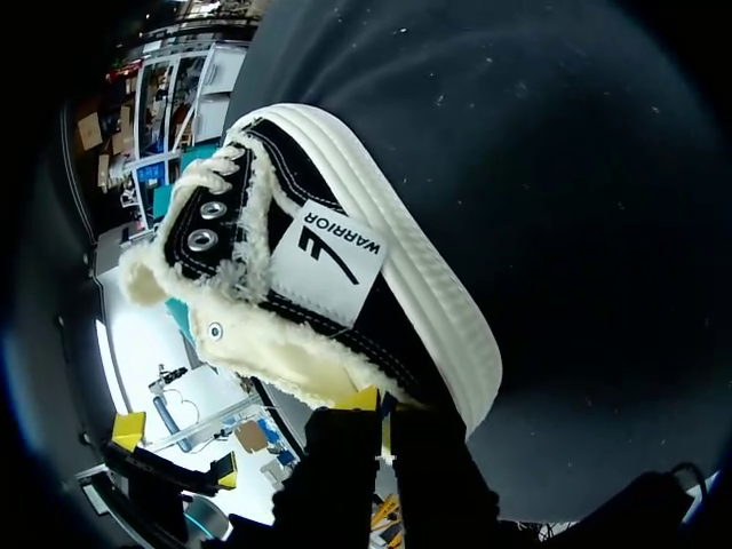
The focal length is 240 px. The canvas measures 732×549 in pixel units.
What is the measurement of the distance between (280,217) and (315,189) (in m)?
0.019

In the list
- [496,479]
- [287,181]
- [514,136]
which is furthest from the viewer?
[496,479]

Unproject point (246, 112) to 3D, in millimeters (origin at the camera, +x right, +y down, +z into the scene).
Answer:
(-186, -245, 221)

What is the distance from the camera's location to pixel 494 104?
0.063 meters

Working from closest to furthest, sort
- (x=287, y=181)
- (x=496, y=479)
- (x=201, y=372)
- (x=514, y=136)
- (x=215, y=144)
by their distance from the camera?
(x=514, y=136), (x=287, y=181), (x=496, y=479), (x=215, y=144), (x=201, y=372)

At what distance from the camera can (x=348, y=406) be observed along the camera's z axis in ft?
0.249

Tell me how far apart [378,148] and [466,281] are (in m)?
0.079

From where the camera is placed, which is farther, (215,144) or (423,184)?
(215,144)

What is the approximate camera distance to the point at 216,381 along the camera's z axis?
2.080 metres

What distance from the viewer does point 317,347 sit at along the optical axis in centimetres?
6.6

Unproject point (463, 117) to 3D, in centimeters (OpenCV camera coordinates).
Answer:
(3.3, -6.9, 7.3)

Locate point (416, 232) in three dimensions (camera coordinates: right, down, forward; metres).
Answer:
(0.014, -0.023, 0.092)

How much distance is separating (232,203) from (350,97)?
93 mm

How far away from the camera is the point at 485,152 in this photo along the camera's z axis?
0.074m

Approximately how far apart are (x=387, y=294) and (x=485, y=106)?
82 mm

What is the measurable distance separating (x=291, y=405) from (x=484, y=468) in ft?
1.348

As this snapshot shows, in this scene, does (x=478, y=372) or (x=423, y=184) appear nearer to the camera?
(x=478, y=372)

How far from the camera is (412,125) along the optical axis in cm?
9.0

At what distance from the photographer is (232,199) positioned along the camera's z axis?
7.7cm

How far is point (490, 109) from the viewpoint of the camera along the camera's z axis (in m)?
0.065

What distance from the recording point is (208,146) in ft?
3.254

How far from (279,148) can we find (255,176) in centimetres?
2.4

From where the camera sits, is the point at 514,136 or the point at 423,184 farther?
the point at 423,184
